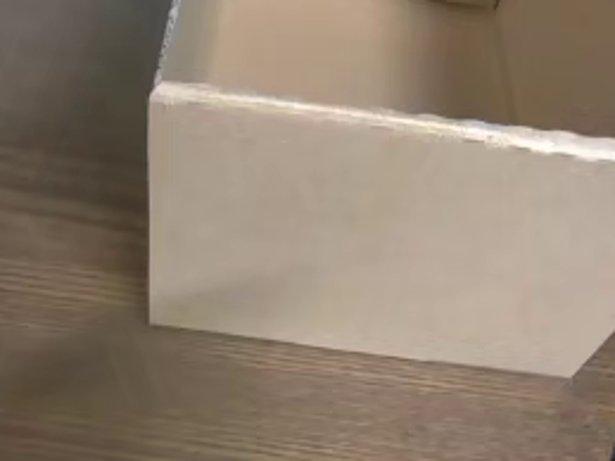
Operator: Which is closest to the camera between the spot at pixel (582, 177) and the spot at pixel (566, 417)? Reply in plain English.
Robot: The closer one is the spot at pixel (582, 177).
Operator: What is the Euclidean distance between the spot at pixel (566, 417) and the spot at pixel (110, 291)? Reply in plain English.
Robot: The distance is about 6 inches.
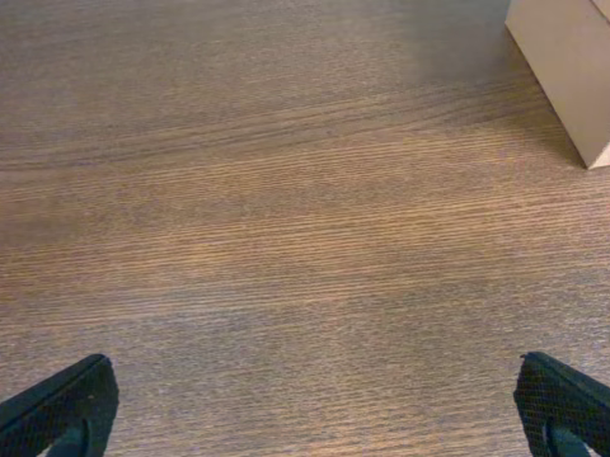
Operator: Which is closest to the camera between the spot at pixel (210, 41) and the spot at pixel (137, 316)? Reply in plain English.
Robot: The closer one is the spot at pixel (137, 316).
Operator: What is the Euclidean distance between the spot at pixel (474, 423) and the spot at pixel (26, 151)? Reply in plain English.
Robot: The distance is about 12 inches.
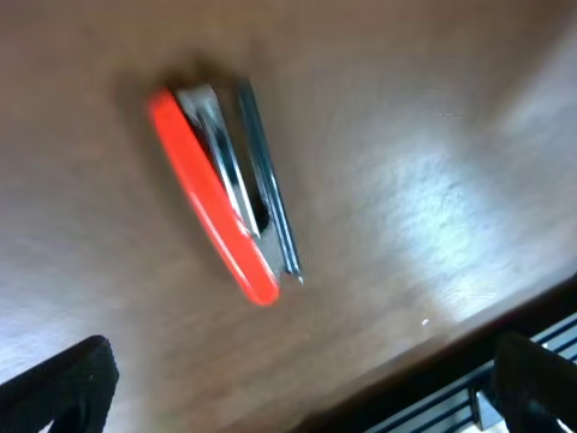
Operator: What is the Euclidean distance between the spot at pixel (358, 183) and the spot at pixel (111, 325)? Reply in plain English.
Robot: The distance is about 6 inches.
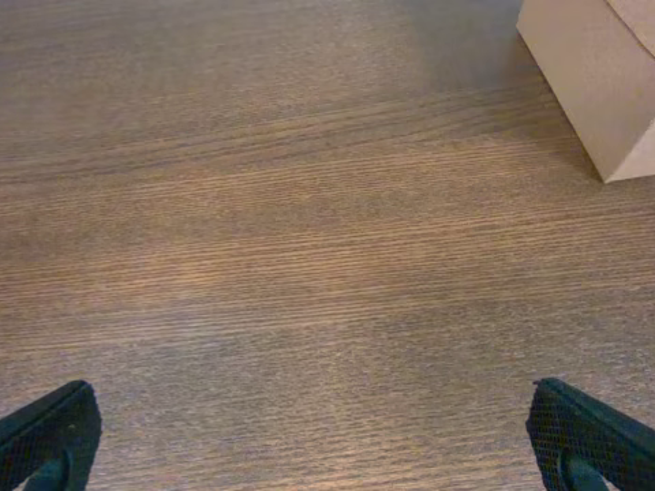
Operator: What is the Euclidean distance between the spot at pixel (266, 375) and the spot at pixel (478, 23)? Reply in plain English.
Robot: The distance is about 10 inches.
